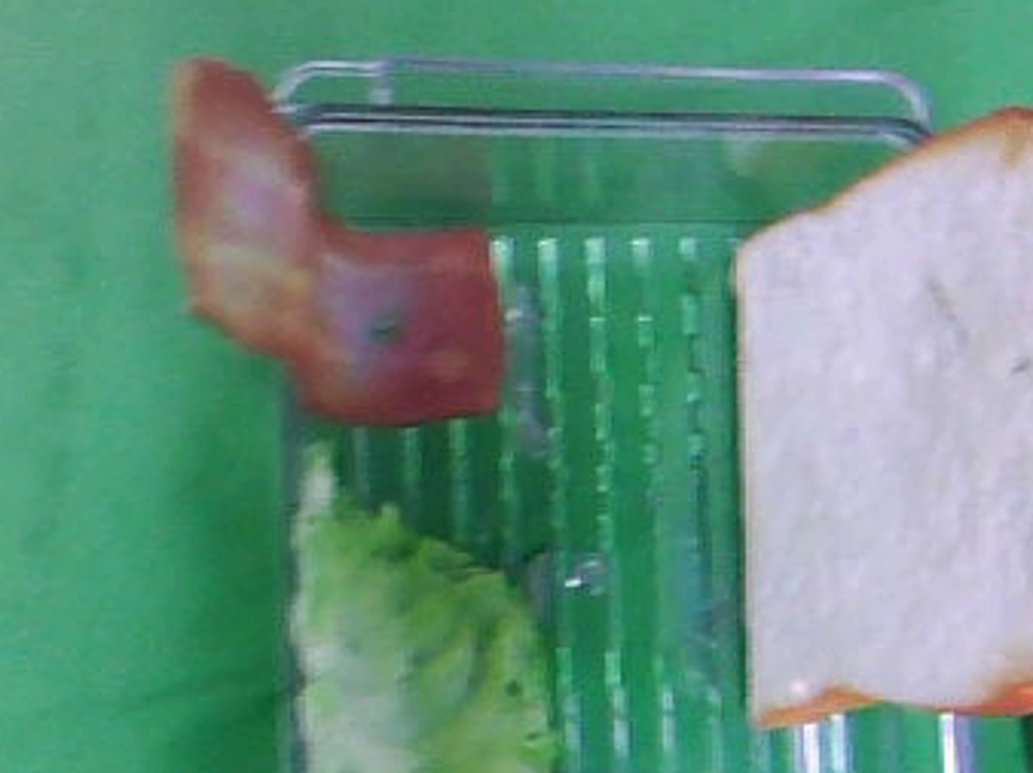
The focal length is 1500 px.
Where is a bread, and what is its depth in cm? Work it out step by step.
Location: (997, 343)
Opposite edges: (986, 117), (1008, 710)
Apparent size = √((1008 − 986)² + (710 − 117)²) = 593 px
Real size ≈ 10.3 cm
Depth = focal length × real size / apparent size = 1500 × 10.3 / 593 = 26.1 cm
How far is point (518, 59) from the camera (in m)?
0.347
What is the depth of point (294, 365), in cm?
26.9
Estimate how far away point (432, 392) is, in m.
0.328
